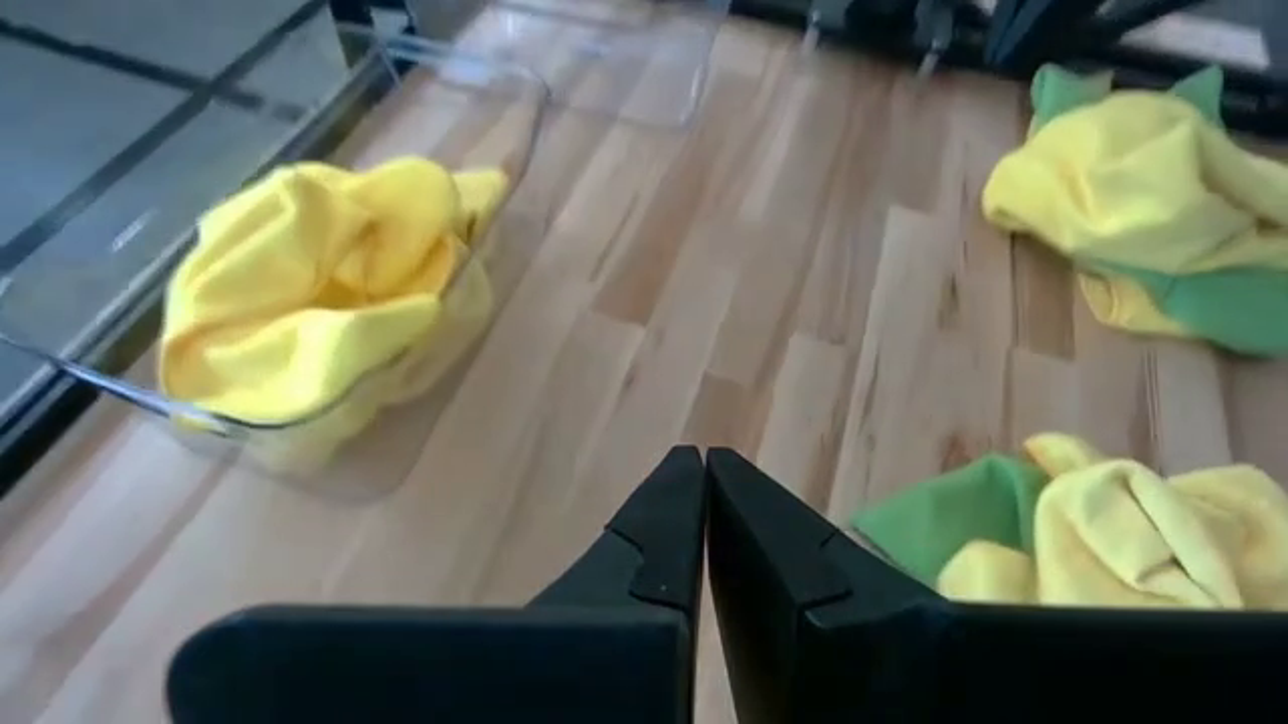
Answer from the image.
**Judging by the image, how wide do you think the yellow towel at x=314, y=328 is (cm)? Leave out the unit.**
16.2

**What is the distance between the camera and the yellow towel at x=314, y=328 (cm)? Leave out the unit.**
28.1

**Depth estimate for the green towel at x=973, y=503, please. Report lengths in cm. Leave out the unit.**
34.3

